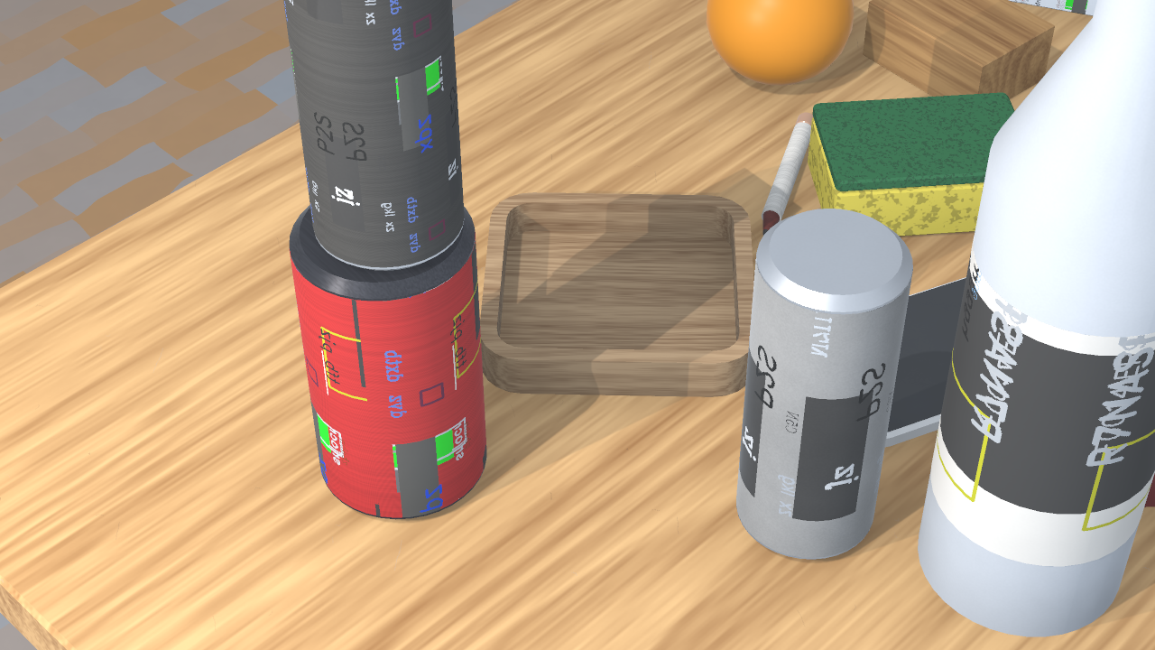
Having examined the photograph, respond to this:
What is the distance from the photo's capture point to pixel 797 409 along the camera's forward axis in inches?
25.59

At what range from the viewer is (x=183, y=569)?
2.310ft

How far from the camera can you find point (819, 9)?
2.905ft

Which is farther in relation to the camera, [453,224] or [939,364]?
[939,364]

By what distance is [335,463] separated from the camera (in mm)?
709

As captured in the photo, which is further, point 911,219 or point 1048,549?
point 911,219

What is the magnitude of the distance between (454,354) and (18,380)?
0.22 meters

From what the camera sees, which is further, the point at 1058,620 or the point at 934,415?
the point at 934,415

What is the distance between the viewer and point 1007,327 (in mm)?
594

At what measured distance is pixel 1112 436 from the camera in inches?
23.96

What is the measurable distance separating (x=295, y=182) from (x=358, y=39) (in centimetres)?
30.8

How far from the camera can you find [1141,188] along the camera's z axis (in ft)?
1.79

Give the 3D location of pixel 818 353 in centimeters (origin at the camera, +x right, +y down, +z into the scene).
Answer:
(8.1, 1.0, 62.9)

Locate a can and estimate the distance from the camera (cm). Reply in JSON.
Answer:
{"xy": [393, 375], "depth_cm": 66.4}

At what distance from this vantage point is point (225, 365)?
2.575 ft

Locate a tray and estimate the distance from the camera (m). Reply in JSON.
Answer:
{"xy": [617, 295], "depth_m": 0.811}

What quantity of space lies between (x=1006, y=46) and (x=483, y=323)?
1.000 ft

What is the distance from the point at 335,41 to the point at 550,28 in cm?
40.2

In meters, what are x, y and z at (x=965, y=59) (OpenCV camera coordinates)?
(0.186, -0.127, 0.892)
